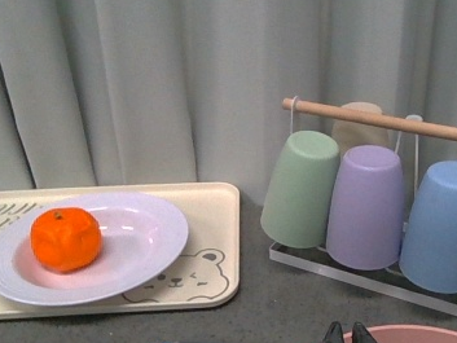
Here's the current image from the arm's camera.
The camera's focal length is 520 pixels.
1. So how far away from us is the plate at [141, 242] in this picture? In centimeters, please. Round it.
about 65 centimeters
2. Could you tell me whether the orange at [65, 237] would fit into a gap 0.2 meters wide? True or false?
true
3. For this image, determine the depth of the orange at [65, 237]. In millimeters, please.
about 565 millimeters
